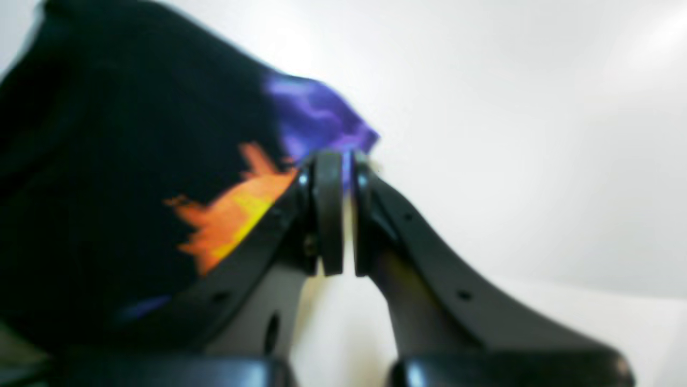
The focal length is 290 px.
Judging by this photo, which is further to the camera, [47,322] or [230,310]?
[47,322]

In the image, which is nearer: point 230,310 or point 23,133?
point 230,310

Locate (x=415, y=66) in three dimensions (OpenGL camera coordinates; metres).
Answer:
(0.055, 0.098, -0.227)

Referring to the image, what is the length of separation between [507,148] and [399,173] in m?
0.086

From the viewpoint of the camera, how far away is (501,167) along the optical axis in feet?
0.719

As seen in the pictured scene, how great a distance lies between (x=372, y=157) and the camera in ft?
0.699

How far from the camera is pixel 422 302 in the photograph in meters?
0.063

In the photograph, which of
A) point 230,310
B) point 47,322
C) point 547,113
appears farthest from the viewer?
point 547,113

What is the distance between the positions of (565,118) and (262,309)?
0.267 metres

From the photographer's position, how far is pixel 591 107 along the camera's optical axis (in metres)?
0.232

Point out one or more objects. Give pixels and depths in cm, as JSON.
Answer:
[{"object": "T-shirt", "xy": [134, 160], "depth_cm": 19.4}]

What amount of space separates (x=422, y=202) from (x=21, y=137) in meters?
0.271

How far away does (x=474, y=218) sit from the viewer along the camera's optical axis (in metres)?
0.212

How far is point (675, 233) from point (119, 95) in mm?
421

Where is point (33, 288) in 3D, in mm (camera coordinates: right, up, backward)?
(-191, -58, -177)

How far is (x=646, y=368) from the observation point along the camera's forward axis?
0.203 meters

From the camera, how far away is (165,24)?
20.3 centimetres

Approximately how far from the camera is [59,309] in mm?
177
